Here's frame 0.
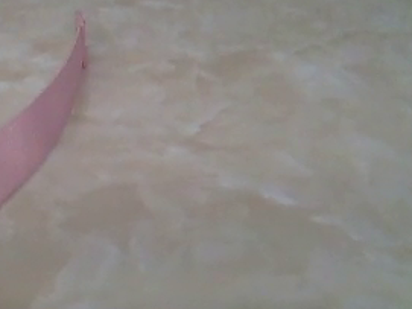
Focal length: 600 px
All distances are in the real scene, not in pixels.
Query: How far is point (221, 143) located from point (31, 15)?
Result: They're about 156 mm apart.
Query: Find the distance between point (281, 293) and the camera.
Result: 221 mm from the camera.
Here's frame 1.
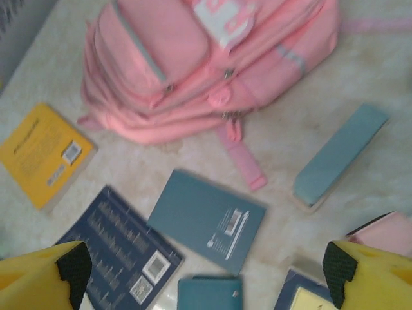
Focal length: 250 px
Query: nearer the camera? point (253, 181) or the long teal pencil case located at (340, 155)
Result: The long teal pencil case located at (340, 155) is closest.
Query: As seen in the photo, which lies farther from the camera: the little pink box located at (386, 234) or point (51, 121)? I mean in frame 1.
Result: Point (51, 121).
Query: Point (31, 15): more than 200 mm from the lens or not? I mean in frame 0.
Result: yes
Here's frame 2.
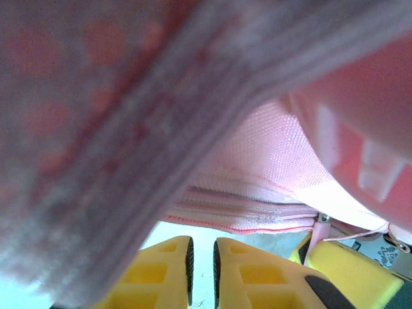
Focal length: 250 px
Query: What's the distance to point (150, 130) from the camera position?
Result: 63 mm.
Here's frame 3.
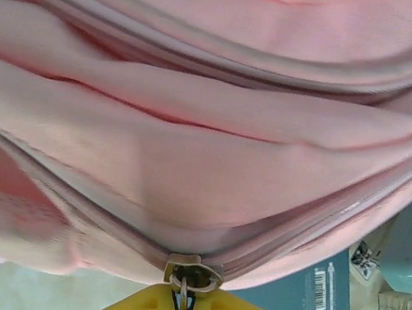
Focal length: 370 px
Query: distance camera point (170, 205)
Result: It's 98 mm away.
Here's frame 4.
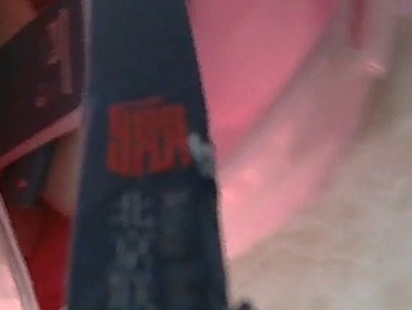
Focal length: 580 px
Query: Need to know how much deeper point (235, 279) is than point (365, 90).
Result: It's 54 mm deeper.
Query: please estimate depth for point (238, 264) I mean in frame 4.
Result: 403 mm, roughly.
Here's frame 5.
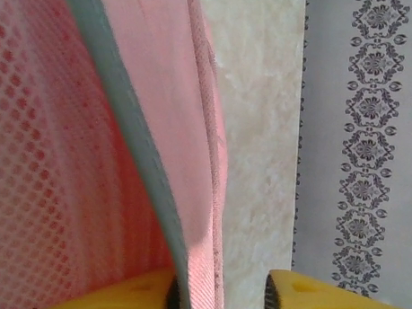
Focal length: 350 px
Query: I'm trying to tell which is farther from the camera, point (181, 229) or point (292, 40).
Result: Point (292, 40) lies farther out.
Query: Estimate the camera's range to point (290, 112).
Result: 441 mm or so.
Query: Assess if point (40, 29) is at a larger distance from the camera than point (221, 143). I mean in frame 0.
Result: yes
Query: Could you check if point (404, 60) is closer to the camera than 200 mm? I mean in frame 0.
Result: no
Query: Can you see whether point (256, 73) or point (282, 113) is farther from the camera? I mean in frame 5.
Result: Point (282, 113), I'd say.
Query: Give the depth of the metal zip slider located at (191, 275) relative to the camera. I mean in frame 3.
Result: 87 mm from the camera.
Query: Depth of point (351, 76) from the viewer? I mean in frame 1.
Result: Close to 363 mm.
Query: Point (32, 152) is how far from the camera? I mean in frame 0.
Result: About 260 mm.
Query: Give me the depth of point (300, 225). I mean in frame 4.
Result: Somewhere near 384 mm.
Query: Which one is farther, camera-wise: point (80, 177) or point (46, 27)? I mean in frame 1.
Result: It would be point (46, 27).
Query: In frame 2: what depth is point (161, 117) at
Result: Depth: 63 mm.
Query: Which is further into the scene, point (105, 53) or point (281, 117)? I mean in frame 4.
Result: My answer is point (281, 117).
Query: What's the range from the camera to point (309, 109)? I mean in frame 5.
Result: That's 534 mm.
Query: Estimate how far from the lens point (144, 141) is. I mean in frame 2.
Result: 63 mm from the camera.
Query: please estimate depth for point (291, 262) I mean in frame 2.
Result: Looks like 71 mm.
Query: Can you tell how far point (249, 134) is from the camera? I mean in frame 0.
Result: Roughly 286 mm from the viewpoint.
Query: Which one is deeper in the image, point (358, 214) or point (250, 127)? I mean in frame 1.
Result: Looks like point (250, 127).
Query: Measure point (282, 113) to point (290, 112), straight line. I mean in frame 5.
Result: approx 20 mm
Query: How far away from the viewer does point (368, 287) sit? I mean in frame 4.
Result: Roughly 356 mm from the viewpoint.
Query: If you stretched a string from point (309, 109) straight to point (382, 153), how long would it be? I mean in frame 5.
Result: Looks like 124 mm.
